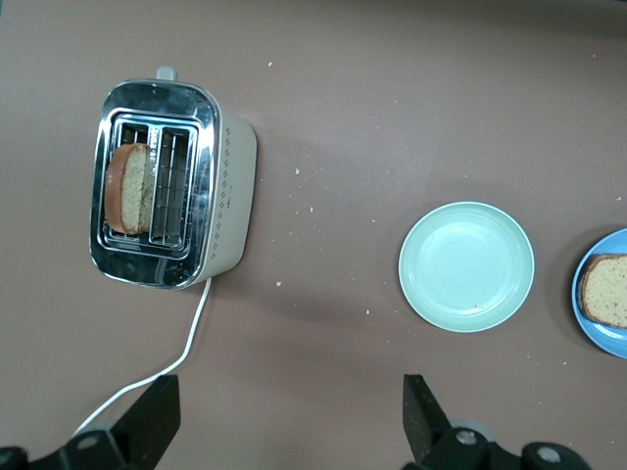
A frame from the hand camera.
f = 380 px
the toaster width (real)	210 millimetres.
